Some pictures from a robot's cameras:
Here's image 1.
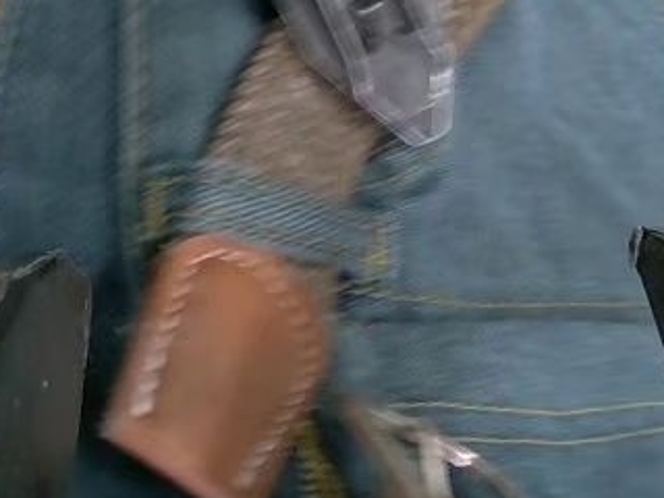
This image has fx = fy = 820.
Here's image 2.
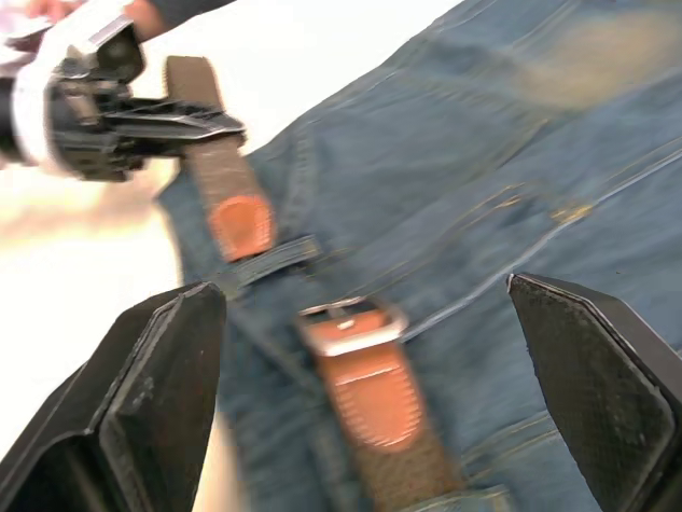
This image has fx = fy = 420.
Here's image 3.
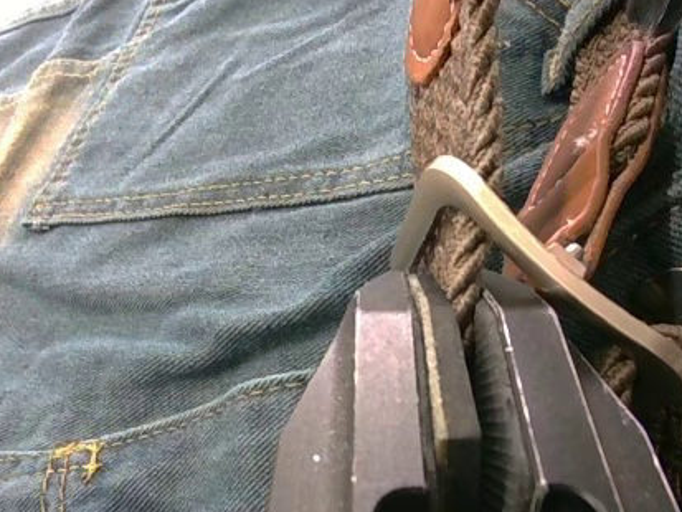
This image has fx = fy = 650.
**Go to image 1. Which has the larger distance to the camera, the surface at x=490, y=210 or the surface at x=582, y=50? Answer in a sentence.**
Between the surface at x=490, y=210 and the surface at x=582, y=50, the greater distance from the camera belongs to the surface at x=582, y=50.

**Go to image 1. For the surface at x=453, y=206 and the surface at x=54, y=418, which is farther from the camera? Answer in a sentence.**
Between the surface at x=54, y=418 and the surface at x=453, y=206, the one that lies farther from the camera is the surface at x=453, y=206.

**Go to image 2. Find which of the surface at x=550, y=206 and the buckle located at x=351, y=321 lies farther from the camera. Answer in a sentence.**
Measured from the camera, the farther of the surface at x=550, y=206 and the buckle located at x=351, y=321 is the surface at x=550, y=206.

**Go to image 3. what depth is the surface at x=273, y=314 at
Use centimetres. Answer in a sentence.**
Along the camera's viewing axis, the surface at x=273, y=314 is 17 cm out.

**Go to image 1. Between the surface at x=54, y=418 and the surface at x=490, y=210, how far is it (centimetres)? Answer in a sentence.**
Measured point to point, the surface at x=490, y=210 and the surface at x=54, y=418 are 13 cm apart.

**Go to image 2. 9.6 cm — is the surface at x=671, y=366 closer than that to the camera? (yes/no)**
Yes.

